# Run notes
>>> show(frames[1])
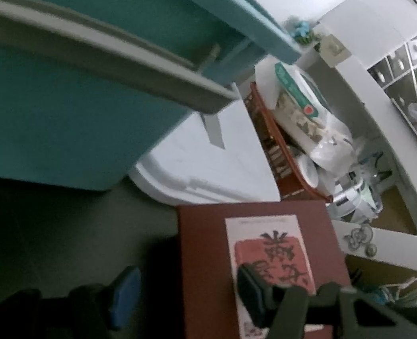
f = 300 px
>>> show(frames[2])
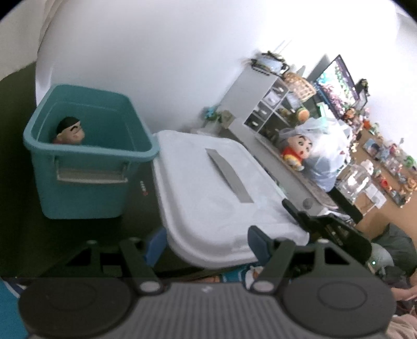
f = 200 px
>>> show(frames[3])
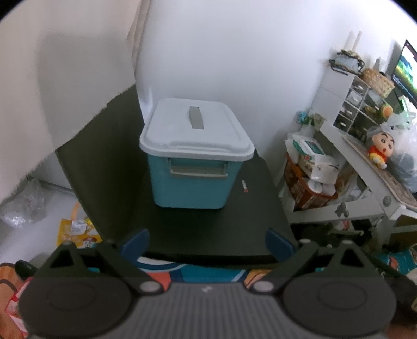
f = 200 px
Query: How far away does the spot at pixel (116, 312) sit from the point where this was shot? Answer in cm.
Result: around 4.2 centimetres
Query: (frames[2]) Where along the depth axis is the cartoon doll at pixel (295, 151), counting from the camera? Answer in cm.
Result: around 43.5 centimetres
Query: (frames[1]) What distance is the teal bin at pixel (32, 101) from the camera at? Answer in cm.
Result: around 10.2 centimetres
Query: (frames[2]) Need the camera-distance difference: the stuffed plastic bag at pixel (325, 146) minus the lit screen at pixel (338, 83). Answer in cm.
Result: around -19.0 centimetres
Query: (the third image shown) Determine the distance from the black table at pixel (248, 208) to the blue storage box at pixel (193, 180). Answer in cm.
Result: around 15.0 centimetres
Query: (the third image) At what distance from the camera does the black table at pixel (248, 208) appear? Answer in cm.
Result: around 40.5 centimetres
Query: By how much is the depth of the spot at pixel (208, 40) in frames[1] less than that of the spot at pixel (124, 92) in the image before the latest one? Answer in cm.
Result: 37.1 centimetres
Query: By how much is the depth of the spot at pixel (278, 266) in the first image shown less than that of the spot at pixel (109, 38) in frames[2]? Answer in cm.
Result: 18.2 centimetres
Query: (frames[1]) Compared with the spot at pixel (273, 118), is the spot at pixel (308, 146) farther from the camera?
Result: no
